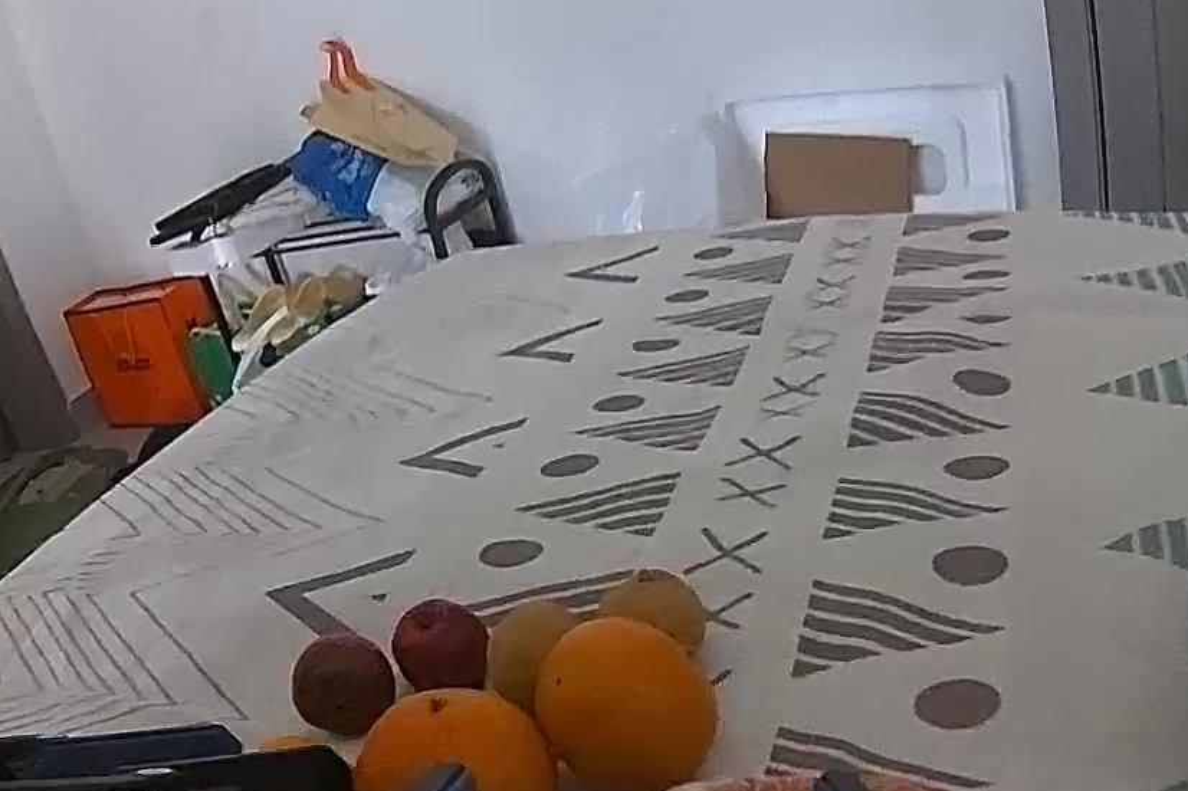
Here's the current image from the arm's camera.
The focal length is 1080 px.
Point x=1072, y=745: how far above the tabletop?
around 0.0 inches
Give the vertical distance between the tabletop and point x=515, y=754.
around 0.9 inches
